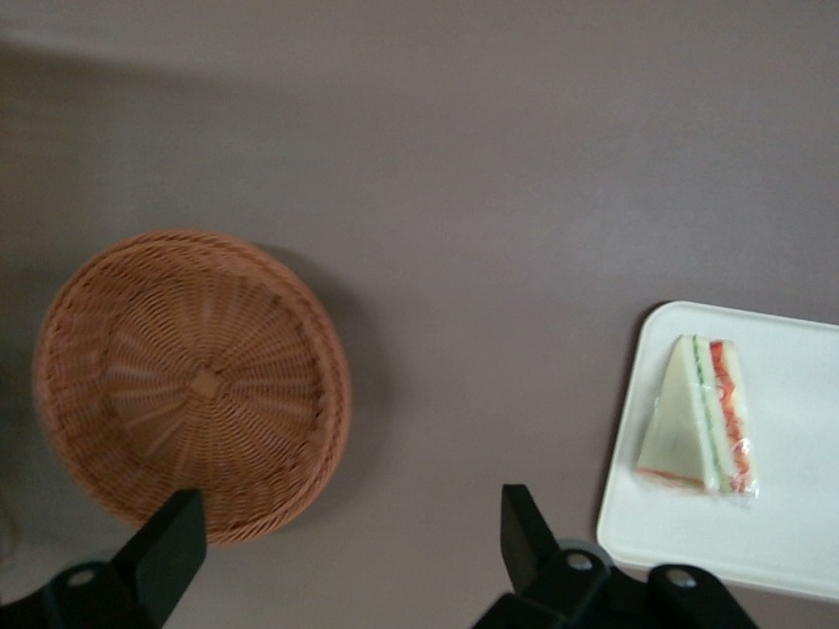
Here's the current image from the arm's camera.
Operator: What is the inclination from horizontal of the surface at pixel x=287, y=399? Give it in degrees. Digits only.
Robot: 1
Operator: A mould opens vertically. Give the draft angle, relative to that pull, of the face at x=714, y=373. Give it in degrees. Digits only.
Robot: 83
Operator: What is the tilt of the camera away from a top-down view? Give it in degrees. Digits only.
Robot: 8
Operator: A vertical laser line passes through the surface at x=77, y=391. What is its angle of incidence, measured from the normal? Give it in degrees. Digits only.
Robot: 62
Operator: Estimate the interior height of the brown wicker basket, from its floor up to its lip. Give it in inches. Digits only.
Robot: 1.8
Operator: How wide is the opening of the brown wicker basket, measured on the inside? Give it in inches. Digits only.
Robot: 10.5
